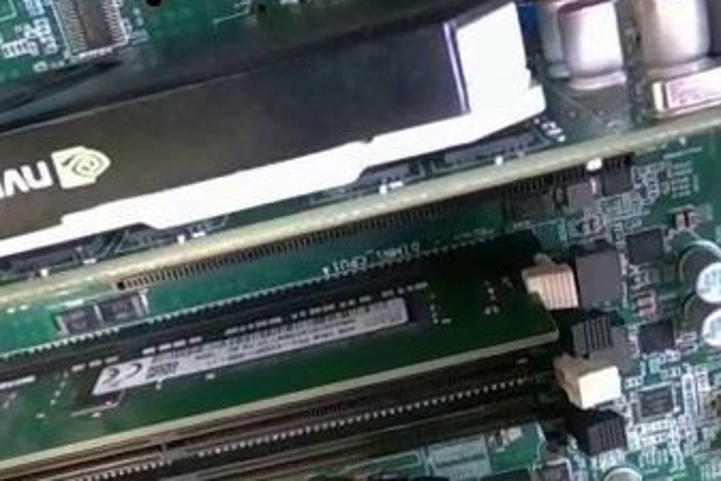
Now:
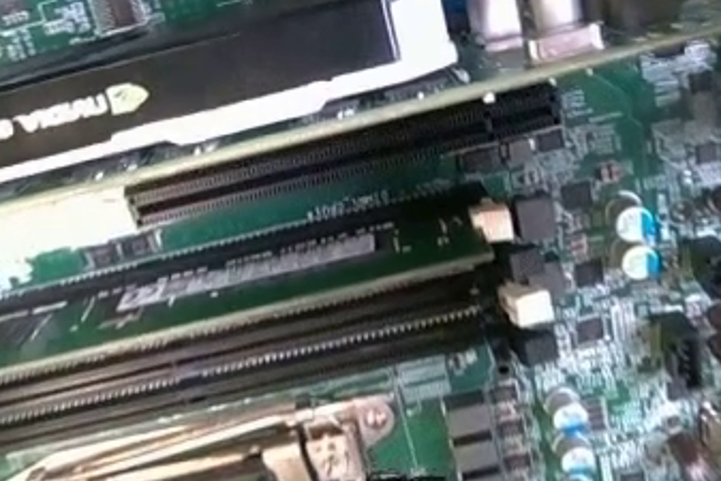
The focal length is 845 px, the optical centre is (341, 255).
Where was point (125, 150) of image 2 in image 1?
[82, 236]
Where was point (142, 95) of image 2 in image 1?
[101, 162]
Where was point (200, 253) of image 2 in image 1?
[193, 316]
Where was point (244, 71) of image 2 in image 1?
[248, 128]
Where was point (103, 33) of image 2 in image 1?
[74, 56]
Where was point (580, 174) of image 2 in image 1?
[651, 220]
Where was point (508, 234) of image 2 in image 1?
[570, 301]
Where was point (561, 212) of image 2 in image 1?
[627, 266]
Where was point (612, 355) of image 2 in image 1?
[682, 430]
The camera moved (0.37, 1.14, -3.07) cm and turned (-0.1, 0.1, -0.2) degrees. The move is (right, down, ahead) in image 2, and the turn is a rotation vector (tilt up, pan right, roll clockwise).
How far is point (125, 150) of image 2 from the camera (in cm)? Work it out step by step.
In image 1: (82, 236)
Lens distortion: small
Without the rotation = (82, 236) rotated by (0.1, -0.1, 0.2) degrees = (80, 234)
Parallax in y = 234 - 150 = 84 px
Pixels from centre = 234 - 255 = -21 px
Depth = (focal length * move down - pixels from centre * move ahead) / parallax = (845 * 1.14 - (-21) * (-3.07)) / 84 = (963.3 - 64.47) / 84 = 898.83 / 84 = 10.7 cm
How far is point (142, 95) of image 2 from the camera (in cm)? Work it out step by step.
In image 1: (101, 162)
Lens distortion: small
Without the rotation = (101, 162) rotated by (0.1, -0.1, 0.2) degrees = (100, 160)
Parallax in y = 160 - 95 = 65 px
Pixels from centre = 160 - 255 = -95 px
Depth = (focal length * move down - pixels from centre * move ahead) / parallax = (845 * 1.14 - (-95) * (-3.07)) / 65 = (963.3 - 291.65) / 65 = 671.65 / 65 = 10.3 cm
